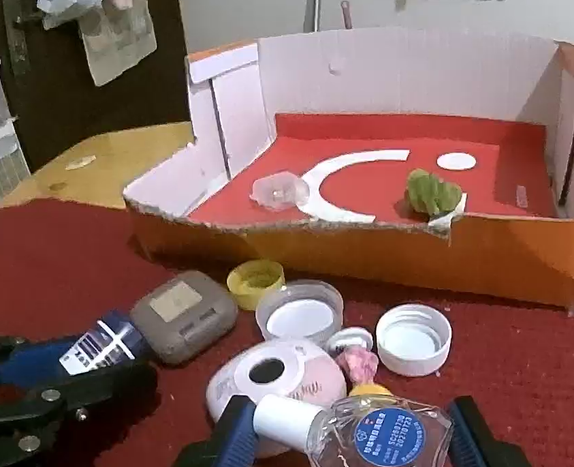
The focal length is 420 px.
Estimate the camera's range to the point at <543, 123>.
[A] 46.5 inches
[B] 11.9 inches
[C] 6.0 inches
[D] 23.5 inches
B
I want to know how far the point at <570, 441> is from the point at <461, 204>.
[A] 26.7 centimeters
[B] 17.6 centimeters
B
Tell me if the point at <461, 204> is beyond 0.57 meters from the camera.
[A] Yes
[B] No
B
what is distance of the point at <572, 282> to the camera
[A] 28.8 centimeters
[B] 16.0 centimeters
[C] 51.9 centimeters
B
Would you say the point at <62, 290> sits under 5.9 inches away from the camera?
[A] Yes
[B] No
B
